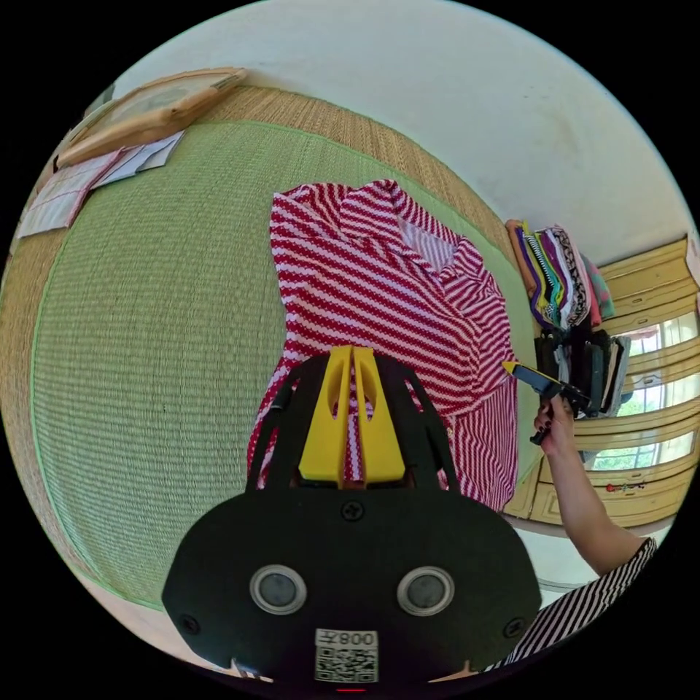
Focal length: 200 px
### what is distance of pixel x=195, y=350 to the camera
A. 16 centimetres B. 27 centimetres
A

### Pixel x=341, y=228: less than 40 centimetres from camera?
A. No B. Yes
B

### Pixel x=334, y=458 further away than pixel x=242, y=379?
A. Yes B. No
B

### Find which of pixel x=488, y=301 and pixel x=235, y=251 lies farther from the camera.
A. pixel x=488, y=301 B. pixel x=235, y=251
A

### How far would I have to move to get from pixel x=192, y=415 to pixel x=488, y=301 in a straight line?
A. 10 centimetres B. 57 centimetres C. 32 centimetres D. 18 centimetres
B

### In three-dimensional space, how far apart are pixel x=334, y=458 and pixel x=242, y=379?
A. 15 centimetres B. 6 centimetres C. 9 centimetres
A

